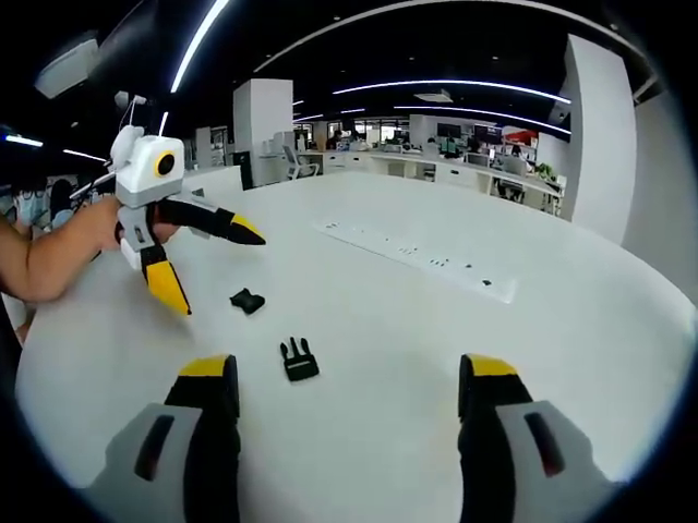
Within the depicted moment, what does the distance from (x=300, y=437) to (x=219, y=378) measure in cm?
5.2

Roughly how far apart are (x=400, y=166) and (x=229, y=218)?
9.714ft

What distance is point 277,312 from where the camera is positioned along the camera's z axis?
0.18m

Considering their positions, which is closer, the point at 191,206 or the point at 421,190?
the point at 191,206

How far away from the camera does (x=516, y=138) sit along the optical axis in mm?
4088

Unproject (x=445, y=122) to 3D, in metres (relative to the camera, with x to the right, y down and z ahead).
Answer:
(2.288, -3.258, 4.384)

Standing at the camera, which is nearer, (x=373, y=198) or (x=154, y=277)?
(x=154, y=277)

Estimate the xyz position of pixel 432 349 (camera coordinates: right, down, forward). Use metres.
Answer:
(0.057, 0.060, 0.142)

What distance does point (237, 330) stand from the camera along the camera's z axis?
0.16 meters

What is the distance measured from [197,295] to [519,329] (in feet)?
0.97

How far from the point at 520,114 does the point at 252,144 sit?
6181 millimetres

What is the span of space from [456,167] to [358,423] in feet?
6.97

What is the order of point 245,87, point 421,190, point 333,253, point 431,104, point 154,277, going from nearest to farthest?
point 154,277, point 333,253, point 421,190, point 245,87, point 431,104

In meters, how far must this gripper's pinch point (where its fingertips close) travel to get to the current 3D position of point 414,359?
0.03

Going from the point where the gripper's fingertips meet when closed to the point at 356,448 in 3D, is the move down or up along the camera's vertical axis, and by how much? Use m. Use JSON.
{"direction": "down", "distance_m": 0.038}

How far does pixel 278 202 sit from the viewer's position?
48.5cm

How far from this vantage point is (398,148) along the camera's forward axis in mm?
4083

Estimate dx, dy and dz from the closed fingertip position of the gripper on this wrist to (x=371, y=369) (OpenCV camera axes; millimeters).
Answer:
(3, 12, 3)

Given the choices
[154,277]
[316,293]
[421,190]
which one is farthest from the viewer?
[421,190]

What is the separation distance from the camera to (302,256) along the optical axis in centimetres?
26.1

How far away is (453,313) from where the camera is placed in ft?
0.57

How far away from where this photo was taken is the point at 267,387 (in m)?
0.12

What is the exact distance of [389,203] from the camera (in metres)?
0.46

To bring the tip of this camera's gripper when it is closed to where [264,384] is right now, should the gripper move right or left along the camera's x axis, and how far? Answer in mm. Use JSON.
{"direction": "left", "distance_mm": 62}

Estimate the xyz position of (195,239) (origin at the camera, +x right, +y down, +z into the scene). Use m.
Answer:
(-0.253, -0.036, 0.323)

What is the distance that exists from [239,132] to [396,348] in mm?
5365

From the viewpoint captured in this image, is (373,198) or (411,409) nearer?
(411,409)
